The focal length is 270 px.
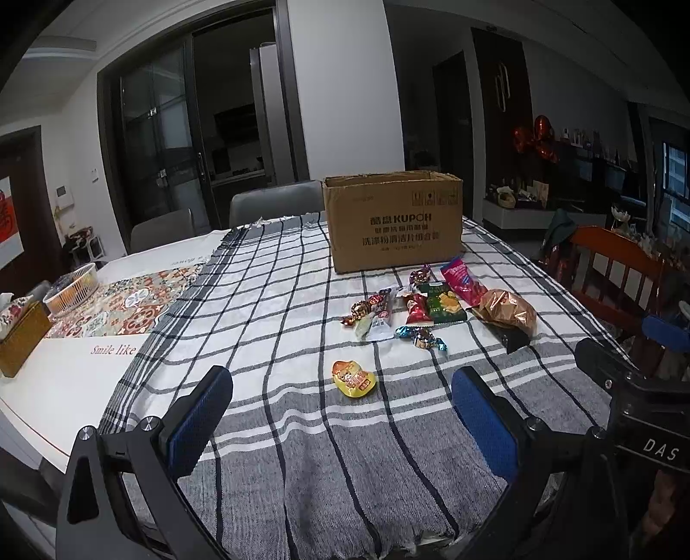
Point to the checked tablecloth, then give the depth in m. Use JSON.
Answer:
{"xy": [268, 301], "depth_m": 0.416}

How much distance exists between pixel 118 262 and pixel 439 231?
3.910 feet

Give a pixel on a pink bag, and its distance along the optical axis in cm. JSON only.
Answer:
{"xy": [462, 280], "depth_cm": 35.3}

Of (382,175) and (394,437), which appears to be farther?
(382,175)

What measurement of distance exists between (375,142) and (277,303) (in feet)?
4.588

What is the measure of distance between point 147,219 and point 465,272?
2.196 m

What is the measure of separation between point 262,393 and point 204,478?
0.114 m

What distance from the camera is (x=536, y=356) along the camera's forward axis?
9.45 inches

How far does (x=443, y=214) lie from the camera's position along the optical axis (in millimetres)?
409

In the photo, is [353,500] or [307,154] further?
[307,154]

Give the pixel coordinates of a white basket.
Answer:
[71,288]

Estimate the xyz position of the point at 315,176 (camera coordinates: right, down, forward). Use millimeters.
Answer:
(-164, -712, 1509)

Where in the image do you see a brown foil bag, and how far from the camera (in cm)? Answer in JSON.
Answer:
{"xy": [509, 308], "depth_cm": 26.2}

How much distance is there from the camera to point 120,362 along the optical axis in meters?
0.307

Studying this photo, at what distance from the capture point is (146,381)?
0.262m

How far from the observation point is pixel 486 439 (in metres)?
0.070

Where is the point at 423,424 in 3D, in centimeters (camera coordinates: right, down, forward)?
(7.3, 11.7, 20.6)

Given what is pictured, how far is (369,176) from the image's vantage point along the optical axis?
0.507 m

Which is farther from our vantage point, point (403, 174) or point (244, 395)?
point (403, 174)

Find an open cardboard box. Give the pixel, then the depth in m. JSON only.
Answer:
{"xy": [392, 226], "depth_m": 0.418}

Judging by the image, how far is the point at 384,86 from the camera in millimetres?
1216

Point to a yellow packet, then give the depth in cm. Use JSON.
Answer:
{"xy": [352, 378], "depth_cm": 24.7}

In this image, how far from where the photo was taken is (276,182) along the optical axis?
1707 millimetres
